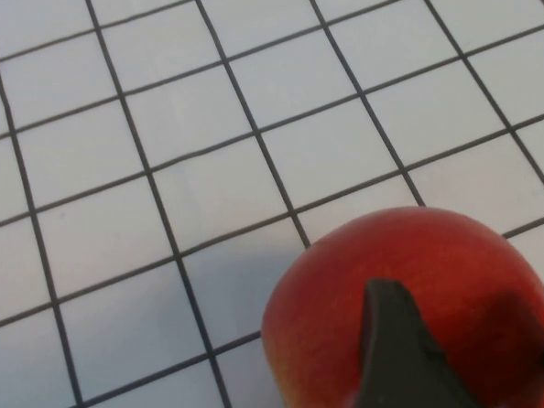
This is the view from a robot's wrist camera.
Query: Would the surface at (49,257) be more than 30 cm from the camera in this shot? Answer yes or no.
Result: no
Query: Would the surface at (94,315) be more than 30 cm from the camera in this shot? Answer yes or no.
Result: no
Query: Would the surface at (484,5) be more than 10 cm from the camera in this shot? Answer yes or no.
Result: yes
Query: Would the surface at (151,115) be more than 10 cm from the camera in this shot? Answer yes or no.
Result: yes
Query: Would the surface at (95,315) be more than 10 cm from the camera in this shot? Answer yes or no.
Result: yes
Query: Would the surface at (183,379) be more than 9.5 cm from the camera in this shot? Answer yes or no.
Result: yes
